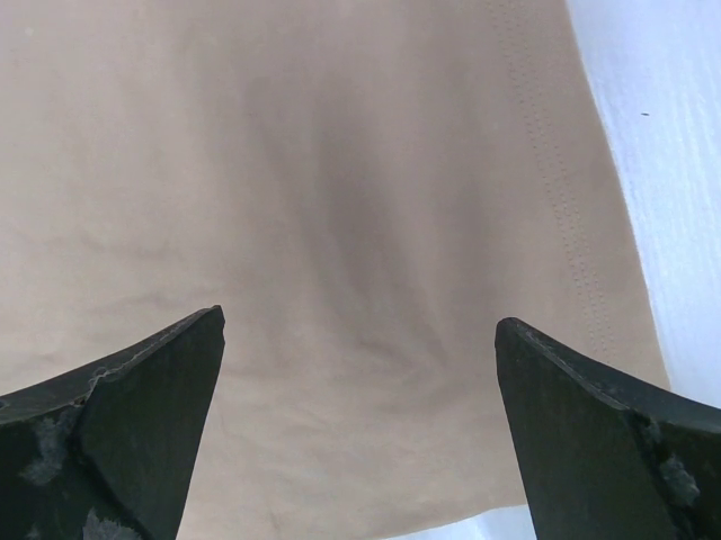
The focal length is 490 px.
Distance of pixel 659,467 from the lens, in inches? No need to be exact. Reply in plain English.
Pixel 659,467 sits 3 inches from the camera.
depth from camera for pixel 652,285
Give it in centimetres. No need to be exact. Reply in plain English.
Along the camera's viewing axis, pixel 652,285 is 17 centimetres out.
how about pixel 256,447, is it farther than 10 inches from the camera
no
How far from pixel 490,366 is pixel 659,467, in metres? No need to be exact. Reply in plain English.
A string stretched from pixel 659,467 to pixel 490,366 would measure 0.12 metres.
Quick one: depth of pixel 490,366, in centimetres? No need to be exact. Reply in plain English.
Pixel 490,366 appears at a camera distance of 19 centimetres.
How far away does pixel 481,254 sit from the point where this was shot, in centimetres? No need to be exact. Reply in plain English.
The camera is separated from pixel 481,254 by 18 centimetres.
